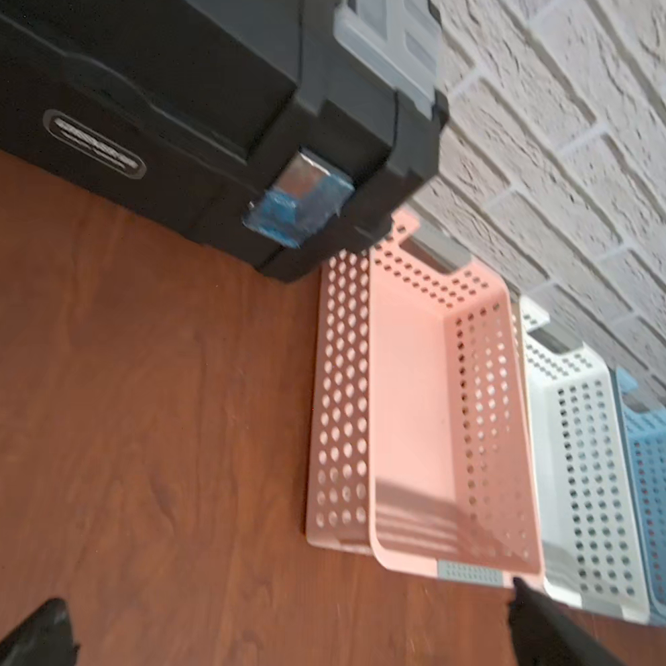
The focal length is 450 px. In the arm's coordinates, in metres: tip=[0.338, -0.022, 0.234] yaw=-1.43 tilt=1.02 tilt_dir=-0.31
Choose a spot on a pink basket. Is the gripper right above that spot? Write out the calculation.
Pink basket: at (420, 495)
Going straight down, the gripper lands at: (75, 575)
Offset right in the picture ≈ 0.299 m
Offset up in the picture ≈ 0.059 m
Picture right, in the arm's axes = (cos(yaw), sin(yaw)) = (cos(-1.43), sin(-1.43)) = (0.140, -0.990)
Picture up, in the arm's axes = (-sin(yaw), cos(yaw)) = (0.990, 0.140)
Move = offset right × picture right + offset up × picture up = 0.299 × (0.140, -0.990) + 0.059 × (0.990, 0.140) = (0.100, -0.288) m
Goal = tip + move = (0.338, -0.022) + (0.100, -0.288) = (0.438, -0.310) m
Distance to move = √(0.100² + (-0.288)²) = 0.305 m
Lined up (within 0.02 m)? 0.305 ≥ 0.02, so no
